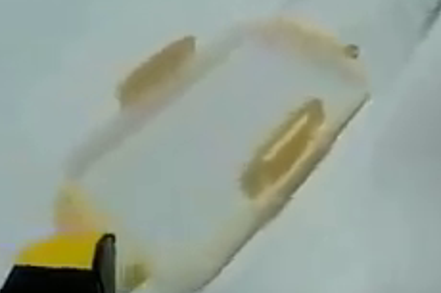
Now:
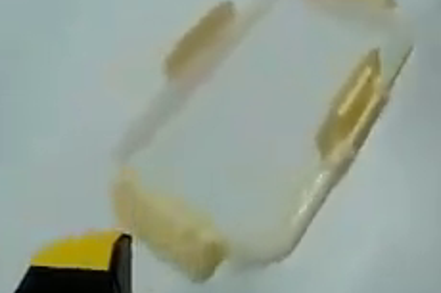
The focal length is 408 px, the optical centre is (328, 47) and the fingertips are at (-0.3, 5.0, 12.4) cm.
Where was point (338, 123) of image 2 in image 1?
[266, 168]
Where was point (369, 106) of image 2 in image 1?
[305, 153]
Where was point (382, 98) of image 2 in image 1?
[322, 146]
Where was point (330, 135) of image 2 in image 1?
[259, 178]
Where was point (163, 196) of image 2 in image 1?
[102, 215]
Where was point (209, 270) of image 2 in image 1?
[130, 290]
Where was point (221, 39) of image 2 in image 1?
[180, 74]
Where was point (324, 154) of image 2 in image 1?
[252, 195]
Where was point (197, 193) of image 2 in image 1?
[131, 216]
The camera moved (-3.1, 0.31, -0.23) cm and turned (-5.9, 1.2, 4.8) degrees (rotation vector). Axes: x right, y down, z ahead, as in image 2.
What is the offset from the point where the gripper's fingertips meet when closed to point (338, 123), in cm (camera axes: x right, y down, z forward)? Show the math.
In image 1: (266, 168)
Lens distortion: small
With the camera's turn undone = (266, 168) rotated by (5.9, -1.2, -4.8) degrees = (267, 129)
Disparity in x = 267 - 338 = -71 px
Pixels from centre = 267 - 328 = -61 px
Depth = (focal length * move right - pixels from centre * move ahead) / disparity = (408 * (-3.1) - (-61) * (-0.23)) / (-71) = (-1264.8 - 14.03) / (-71) = -1278.83 / (-71) = 18.0 cm
Right of the camera = (x - centre x) * depth / focal length = (338 - 328) * 18.0 / 408 = 0.4 cm
Down from the camera = (y - centre y) * depth / focal length = (123 - 47) * 18.0 / 408 = 3.4 cm
From the fingertips = (right, down, depth) - fingertips = (0.4, 3.4, 18.0) - (-0.3, 5.0, 12.4) = (0.7, -1.6, 5.6) cm
Between the fingers? no
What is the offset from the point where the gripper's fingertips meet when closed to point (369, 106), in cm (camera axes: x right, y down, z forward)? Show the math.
In image 1: (305, 153)
Lens distortion: small
With the camera's turn undone = (305, 153) rotated by (5.9, -1.2, -4.8) degrees = (304, 111)
Disparity in x = 304 - 369 = -65 px
Pixels from centre = 304 - 328 = -24 px
Depth = (focal length * move right - pixels from centre * move ahead) / disparity = (408 * (-3.1) - (-24) * (-0.23)) / (-65) = (-1264.8 - 5.52) / (-65) = -1270.32 / (-65) = 19.5 cm
Right of the camera = (x - centre x) * depth / focal length = (369 - 328) * 19.5 / 408 = 2.0 cm
Down from the camera = (y - centre y) * depth / focal length = (106 - 47) * 19.5 / 408 = 2.8 cm
From the fingertips = (right, down, depth) - fingertips = (2.0, 2.8, 19.5) - (-0.3, 5.0, 12.4) = (2.3, -2.2, 7.1) cm
Between the fingers? no
